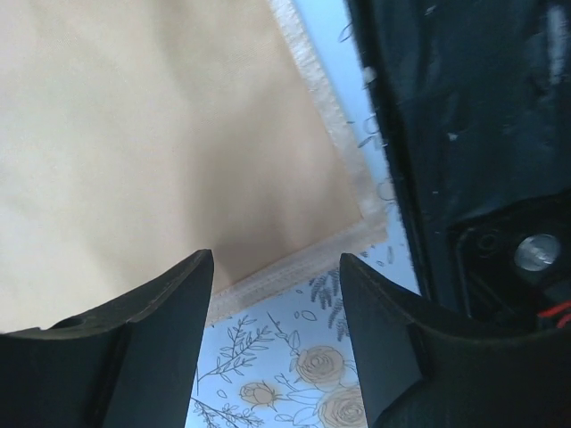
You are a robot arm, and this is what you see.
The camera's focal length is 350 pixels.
**Estimate how far from the lens the spot at (144, 301) is. Answer in inches. Format: JSON**
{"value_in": 3.5}

**How far into the scene is the spot at (244, 377), counting from the camera? Answer in inches. Format: JSON**
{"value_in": 7.5}

**How far does the spot at (383, 158) lie from the point of view of this shot? Answer in inches. Format: JSON**
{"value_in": 5.9}

**Quick one: the spot at (326, 41) nearer the lens than the spot at (539, 202)? Format: JSON**
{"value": true}

**The spot at (539, 202) is how far from the spot at (383, 158)? Answer in inches. Format: JSON**
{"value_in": 3.1}

**What's the distance from my viewpoint to the spot at (203, 101)? Answer in inches. Format: JSON**
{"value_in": 5.4}

**Report the point-to-point distance between the spot at (144, 301) and the spot at (326, 41). Answer in inches. Format: JSON**
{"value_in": 4.3}

